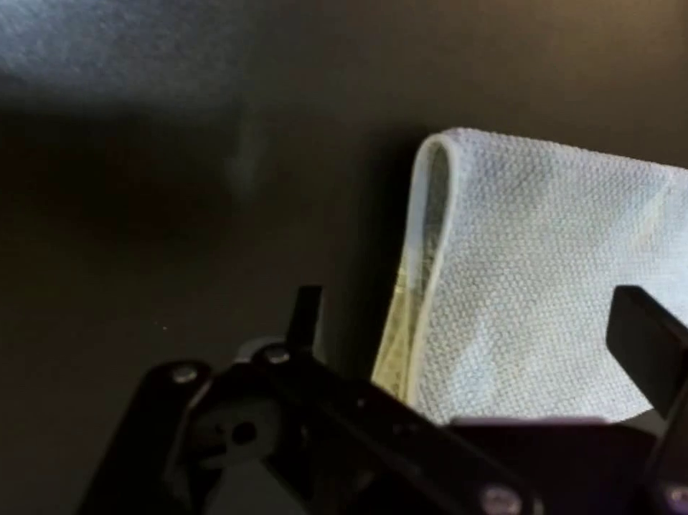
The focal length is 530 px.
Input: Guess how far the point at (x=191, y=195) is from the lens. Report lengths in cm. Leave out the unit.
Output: 17.1
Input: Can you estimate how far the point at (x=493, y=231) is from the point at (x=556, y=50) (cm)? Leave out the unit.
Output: 9.1
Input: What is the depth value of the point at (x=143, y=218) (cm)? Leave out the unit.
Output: 16.6
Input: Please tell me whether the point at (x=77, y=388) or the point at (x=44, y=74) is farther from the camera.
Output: point at (x=77, y=388)
